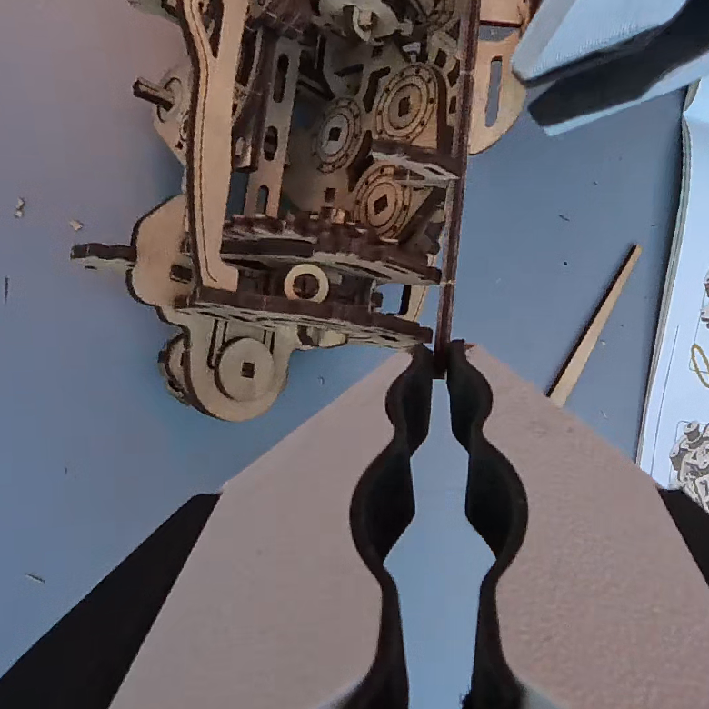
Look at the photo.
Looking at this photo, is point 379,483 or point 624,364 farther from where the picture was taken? Point 624,364
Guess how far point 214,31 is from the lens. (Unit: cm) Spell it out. Fourteen centimetres
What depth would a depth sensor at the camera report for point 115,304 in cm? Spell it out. Twenty centimetres
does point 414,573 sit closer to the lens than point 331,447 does No
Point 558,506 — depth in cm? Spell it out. Nine centimetres
